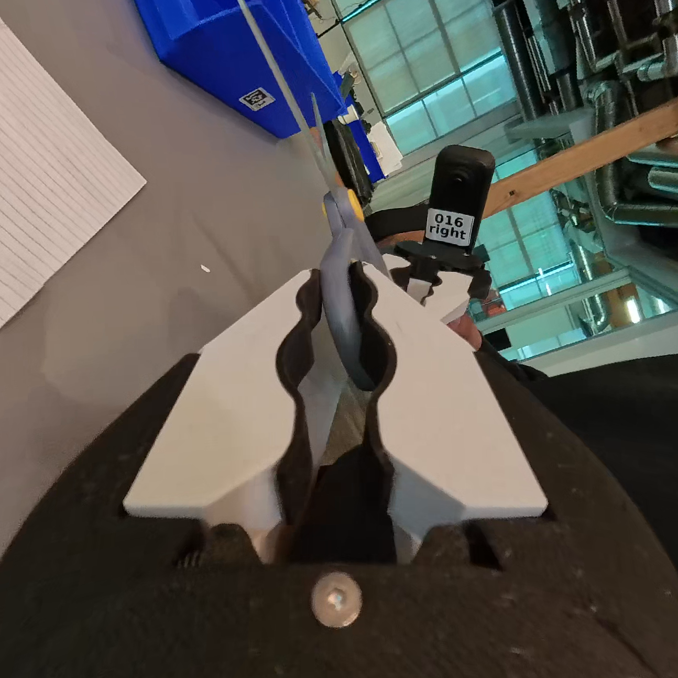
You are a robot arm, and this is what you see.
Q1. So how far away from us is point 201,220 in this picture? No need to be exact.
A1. about 13 inches

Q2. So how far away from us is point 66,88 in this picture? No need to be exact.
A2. about 10 inches

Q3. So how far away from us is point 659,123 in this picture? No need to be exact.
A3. about 98 inches

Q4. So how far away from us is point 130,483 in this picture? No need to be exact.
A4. about 3 inches

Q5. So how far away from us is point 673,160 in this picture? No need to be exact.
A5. about 98 inches

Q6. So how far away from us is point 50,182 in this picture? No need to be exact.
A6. about 8 inches

